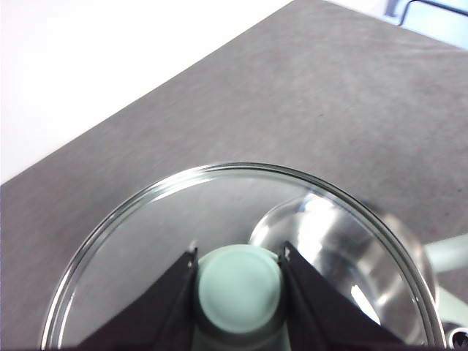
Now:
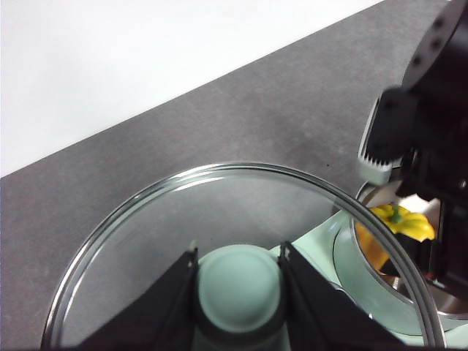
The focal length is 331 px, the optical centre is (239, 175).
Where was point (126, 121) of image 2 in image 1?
[4, 186]
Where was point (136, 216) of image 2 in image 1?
moved
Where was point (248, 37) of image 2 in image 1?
[136, 69]
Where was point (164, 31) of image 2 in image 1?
[25, 79]
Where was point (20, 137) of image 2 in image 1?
out of view
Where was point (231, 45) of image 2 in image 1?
[117, 80]
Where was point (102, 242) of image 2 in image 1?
moved
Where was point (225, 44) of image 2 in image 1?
[109, 80]
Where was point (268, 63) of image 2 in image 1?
[166, 92]
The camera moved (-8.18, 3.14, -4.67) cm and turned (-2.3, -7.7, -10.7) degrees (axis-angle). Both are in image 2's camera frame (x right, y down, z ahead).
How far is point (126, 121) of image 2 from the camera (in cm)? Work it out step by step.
Same point in image 1: (4, 186)
Lens distortion: small
Corrected for the turn = (4, 186) rotated by (2.3, 7.7, 10.7) degrees = (68, 136)
Parallax in x = 68 - 126 = -58 px
Pixels from centre = 68 - 239 = -171 px
Depth = (focal length × move right - pixels from centre × move ahead) / parallax = (331 × (-8.18) - (-171) × (-4.67)) / (-58) = (-2707.58 - 798.57) / (-58) = -3506.15 / (-58) = 60.5 cm
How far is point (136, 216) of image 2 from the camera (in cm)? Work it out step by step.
Same point in image 1: it moved, so can't triangulate
Depth by eye ≈ 15.6 cm
